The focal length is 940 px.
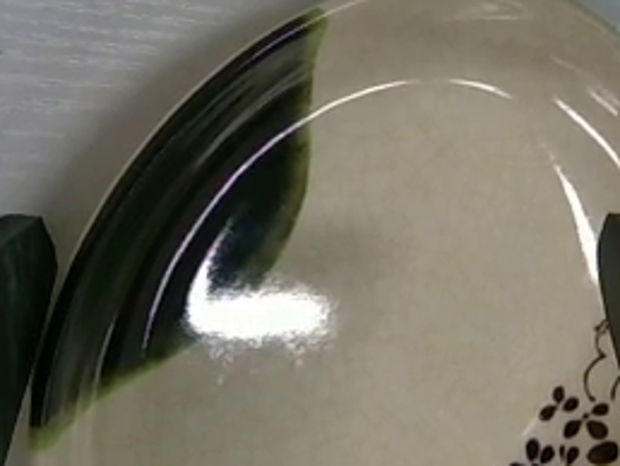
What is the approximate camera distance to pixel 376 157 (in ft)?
0.590

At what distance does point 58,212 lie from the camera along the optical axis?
6.15 inches

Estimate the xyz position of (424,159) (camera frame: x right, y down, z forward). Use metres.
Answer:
(0.023, -0.015, 0.185)

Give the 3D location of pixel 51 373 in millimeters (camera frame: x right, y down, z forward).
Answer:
(-40, 22, 152)

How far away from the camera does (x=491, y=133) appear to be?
0.190 metres

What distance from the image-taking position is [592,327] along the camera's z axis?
0.225 m

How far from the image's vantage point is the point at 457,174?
0.624 feet

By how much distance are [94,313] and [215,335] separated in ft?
0.095

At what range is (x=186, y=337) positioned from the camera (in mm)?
171

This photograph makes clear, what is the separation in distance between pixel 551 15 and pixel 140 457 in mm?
113

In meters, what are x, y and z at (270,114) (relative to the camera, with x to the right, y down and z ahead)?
(-0.007, -0.020, 0.160)

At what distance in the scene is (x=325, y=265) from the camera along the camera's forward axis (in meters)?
0.183

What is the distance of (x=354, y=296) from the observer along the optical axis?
0.189 meters

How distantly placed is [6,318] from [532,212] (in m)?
0.114

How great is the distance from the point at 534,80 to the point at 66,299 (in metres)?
0.101

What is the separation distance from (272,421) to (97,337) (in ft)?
0.154

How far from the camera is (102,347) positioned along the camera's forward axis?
15.8cm
